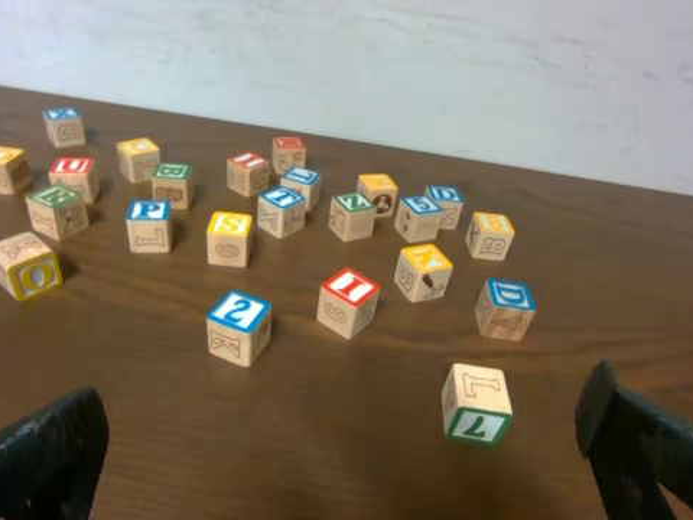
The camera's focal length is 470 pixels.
Query: distance from point (x=620, y=306) to point (x=253, y=48)? Answer in centimetres. No need to be exact. Leave out the unit.
Result: 47
Query: Depth to point (x=238, y=370), please. Answer in centimetres. No need to be exact. Leave out the unit.
Result: 28
Query: Point (x=201, y=410) — depth? Answer in centimetres. No need to be exact. Leave out the unit.
Result: 26
Query: Could you tell me how far apart point (x=302, y=49) and point (x=321, y=406) really are? Answer in centimetres. No need to be exact. Leave out the unit.
Result: 43
